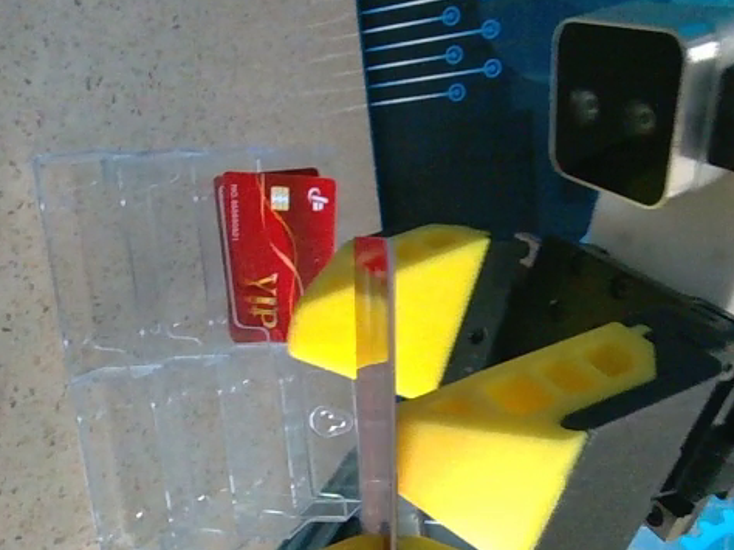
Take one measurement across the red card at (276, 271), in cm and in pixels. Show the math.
Real size ≈ 8.3 cm
Edges: (276, 171), (276, 341)
Apparent size = 341 − 171 = 170 px
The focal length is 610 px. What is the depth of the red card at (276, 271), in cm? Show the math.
Distance = focal length × real size / apparent size = 610 × 8.3 / 170 = 29.8 cm
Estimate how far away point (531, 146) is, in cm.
63.2
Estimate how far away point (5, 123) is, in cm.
24.5
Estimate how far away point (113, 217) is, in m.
0.30
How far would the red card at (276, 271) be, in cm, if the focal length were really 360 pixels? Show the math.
Distance = focal length × real size / apparent size = 360 × 8.3 / 170 = 17.6 cm
